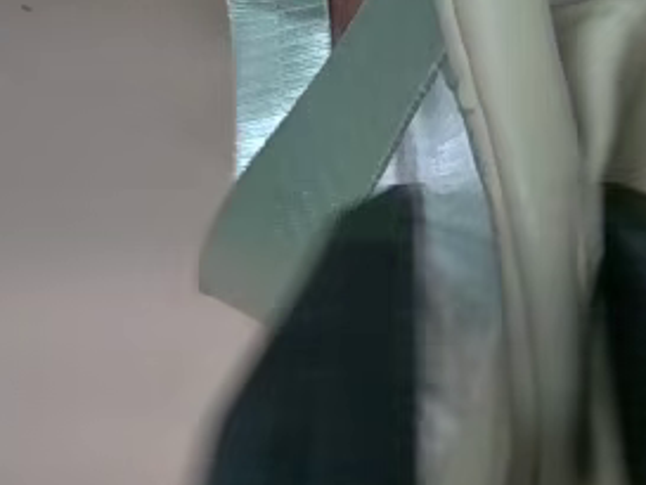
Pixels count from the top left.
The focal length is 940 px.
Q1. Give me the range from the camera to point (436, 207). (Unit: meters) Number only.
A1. 0.092

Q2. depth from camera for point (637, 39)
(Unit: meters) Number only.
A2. 0.092

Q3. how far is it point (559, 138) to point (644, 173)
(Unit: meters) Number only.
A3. 0.016

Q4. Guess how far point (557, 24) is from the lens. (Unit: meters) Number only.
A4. 0.094

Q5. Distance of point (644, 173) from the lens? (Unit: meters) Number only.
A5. 0.091

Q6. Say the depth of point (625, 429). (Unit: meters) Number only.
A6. 0.076

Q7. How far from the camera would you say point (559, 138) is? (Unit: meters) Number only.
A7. 0.080

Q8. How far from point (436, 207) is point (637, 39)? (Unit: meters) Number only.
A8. 0.027

